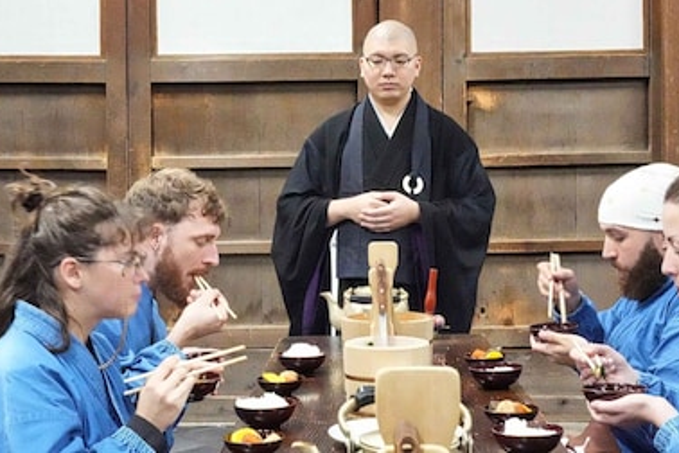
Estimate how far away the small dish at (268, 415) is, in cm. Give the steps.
Endpoints: (233, 409), (295, 407)
Real size: about 12.4 cm
Size in the image = sqrt((295 - 233)^2 + (409 - 407)^2) = 62 px
Focal length: about 1320 px
Distance = focal length * real size / size in the image = 1320 * 12.4 / 62 = 264.0 cm
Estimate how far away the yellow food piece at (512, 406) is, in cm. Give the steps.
Endpoints: (494, 407), (531, 408)
Real size: about 7.7 cm
Size in the image = sqrt((531 - 494)^2 + (408 - 407)^2) = 37 px
Distance = focal length * real size / size in the image = 1320 * 7.7 / 37 = 274.7 cm
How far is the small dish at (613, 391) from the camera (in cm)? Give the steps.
Endpoints: (582, 392), (645, 389)
Real size: about 12.8 cm
Size in the image = sqrt((645 - 582)^2 + (392 - 389)^2) = 63 px
Distance = focal length * real size / size in the image = 1320 * 12.8 / 63 = 268.2 cm
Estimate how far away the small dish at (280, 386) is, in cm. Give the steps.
Endpoints: (257, 382), (302, 383)
Real size: about 10.2 cm
Size in the image = sqrt((302 - 257)^2 + (383 - 382)^2) = 45 px
Distance = focal length * real size / size in the image = 1320 * 10.2 / 45 = 299.2 cm
